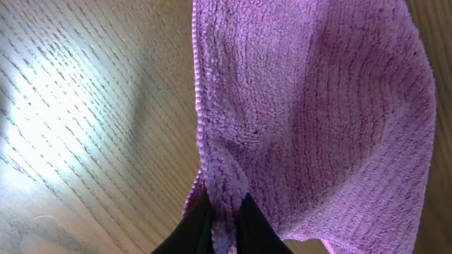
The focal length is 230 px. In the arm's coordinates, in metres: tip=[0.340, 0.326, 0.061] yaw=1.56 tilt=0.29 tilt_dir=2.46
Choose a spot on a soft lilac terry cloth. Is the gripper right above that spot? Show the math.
Soft lilac terry cloth: at (316, 104)
Spot straight below the gripper: (223, 210)
Error right in the image: about 0.074 m
Error up in the image: about 0.037 m
Image right, in the arm's axes = (cos(yaw), sin(yaw)) = (cos(1.56), sin(1.56)) = (0.011, 1.000)
Image up, in the arm's axes = (-sin(yaw), cos(yaw)) = (-1.000, 0.011)
Move = error right * image right + error up * image up = 0.074 * (0.011, 1.000) + 0.037 * (-1.000, 0.011) = (-0.036, 0.074) m
Target = tip + move = (0.340, 0.326) + (-0.036, 0.074) = (0.304, 0.400) m
Length of the move = sqrt((-0.036)^2 + 0.074^2) = 0.082 m
Lined up (within 0.02 m)? 0.082 >= 0.02, so no
